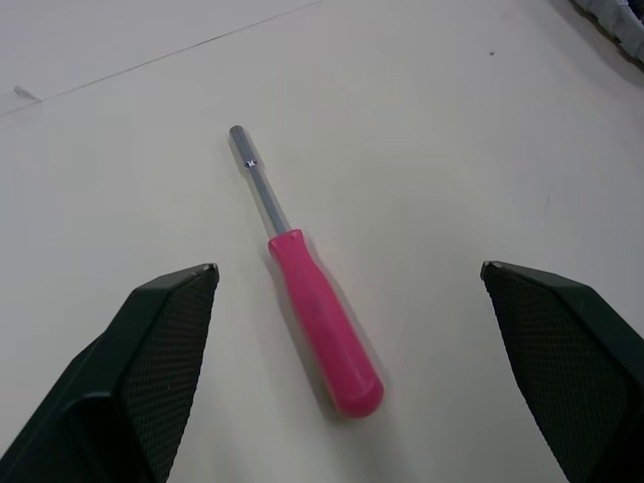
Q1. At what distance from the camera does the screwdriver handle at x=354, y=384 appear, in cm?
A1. About 14.6cm.

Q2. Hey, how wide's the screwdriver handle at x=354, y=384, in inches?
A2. About 0.7in.

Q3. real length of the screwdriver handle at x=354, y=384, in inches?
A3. About 3.4in.

